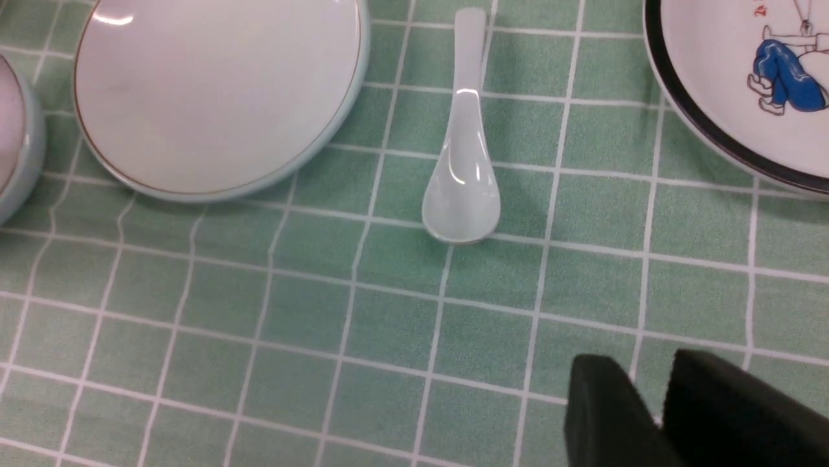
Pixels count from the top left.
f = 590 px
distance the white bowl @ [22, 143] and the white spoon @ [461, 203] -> 10.8 inches
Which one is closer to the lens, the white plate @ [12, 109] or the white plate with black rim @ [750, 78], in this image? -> the white plate with black rim
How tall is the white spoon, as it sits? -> 1.0 inches
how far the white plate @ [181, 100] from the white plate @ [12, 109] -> 4.5 inches
